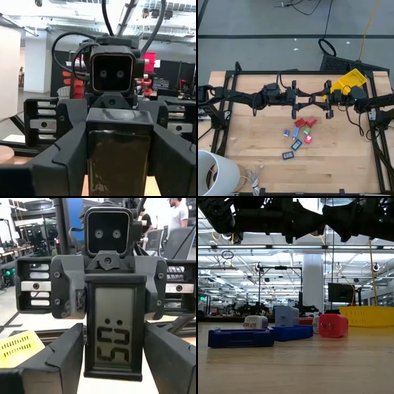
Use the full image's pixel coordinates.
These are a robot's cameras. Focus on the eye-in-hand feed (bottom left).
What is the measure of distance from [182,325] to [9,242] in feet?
18.287

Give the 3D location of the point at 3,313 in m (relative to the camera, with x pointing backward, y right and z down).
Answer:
(-2.951, -1.605, 0.300)

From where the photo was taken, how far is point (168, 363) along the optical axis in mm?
75

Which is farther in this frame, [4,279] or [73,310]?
[4,279]

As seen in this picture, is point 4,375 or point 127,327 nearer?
point 4,375

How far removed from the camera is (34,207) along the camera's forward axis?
5.102 m

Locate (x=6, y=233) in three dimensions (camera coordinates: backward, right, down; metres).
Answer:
(-4.977, -2.607, -1.798)

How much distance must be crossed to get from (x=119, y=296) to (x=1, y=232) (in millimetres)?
5763

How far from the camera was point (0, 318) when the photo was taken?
9.105ft

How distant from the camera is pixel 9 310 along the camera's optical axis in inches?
120.48

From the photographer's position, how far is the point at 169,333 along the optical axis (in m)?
0.088

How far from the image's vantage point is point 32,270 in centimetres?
16.6

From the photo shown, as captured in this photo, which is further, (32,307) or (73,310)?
(32,307)

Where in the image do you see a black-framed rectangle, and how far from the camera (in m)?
[112,331], 0.103 m

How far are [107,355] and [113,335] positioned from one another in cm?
1.3

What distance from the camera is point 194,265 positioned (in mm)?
168

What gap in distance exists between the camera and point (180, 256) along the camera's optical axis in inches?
59.16

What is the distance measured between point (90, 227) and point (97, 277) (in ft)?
0.316
